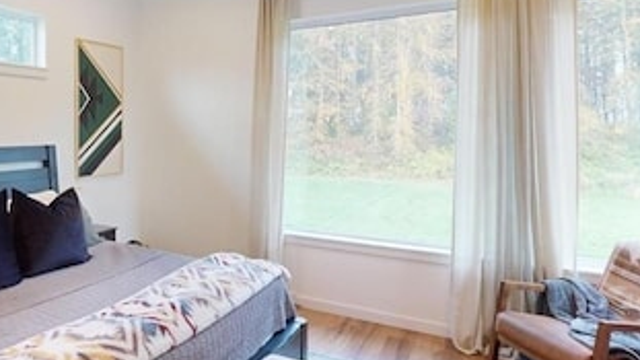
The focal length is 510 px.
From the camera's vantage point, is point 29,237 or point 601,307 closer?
point 29,237

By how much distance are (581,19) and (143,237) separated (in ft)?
12.3

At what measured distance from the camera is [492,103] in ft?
11.5

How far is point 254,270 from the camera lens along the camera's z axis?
259 centimetres

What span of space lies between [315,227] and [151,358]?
2.68 metres

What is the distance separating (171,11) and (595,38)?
3.13 meters

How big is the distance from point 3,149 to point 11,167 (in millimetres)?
145

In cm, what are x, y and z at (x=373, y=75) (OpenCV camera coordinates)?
(34, -80, 406)

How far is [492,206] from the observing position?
3555 millimetres

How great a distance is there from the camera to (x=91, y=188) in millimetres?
4050

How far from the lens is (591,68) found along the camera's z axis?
3.61 meters

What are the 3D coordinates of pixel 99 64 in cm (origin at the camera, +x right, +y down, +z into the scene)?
(-189, -99, 404)

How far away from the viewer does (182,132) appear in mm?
4467

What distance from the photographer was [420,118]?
13.0 ft

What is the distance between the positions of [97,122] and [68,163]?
47cm

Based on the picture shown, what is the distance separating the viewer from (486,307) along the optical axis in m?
3.59

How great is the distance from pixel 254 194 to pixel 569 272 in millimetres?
2133

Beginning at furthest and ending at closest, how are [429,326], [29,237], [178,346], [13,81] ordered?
[429,326], [13,81], [29,237], [178,346]

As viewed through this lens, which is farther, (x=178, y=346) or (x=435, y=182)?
(x=435, y=182)

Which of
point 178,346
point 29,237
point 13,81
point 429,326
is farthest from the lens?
point 429,326

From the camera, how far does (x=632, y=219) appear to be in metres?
3.61

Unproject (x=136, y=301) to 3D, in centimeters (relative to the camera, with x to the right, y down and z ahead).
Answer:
(-76, 50, 199)

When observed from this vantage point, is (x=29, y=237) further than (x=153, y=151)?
No
